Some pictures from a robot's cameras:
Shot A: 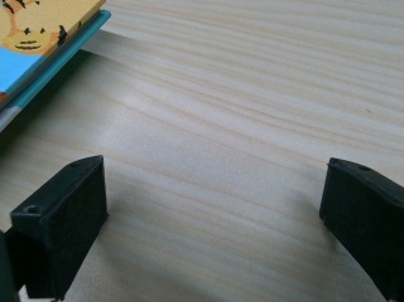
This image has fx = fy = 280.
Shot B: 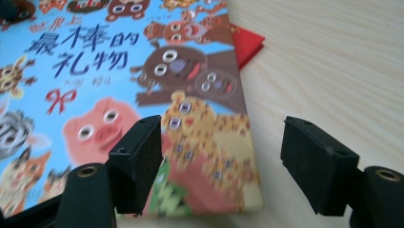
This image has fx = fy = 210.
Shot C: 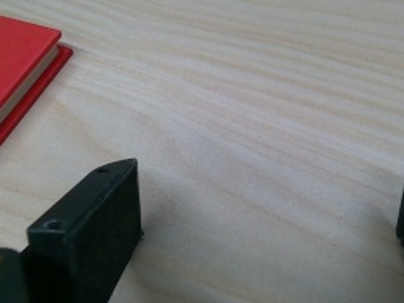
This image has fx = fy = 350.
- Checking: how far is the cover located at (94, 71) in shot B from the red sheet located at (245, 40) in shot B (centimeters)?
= 13.8
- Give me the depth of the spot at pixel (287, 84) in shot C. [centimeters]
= 12.8
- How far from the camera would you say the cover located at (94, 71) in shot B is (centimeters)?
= 16.1
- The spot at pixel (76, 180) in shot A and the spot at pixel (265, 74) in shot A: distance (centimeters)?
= 10.4
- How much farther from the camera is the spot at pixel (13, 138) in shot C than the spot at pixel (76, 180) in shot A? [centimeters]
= 5.8
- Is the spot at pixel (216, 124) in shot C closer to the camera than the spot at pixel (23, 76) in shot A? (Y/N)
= N.
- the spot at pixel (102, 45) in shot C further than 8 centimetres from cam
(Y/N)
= Y.
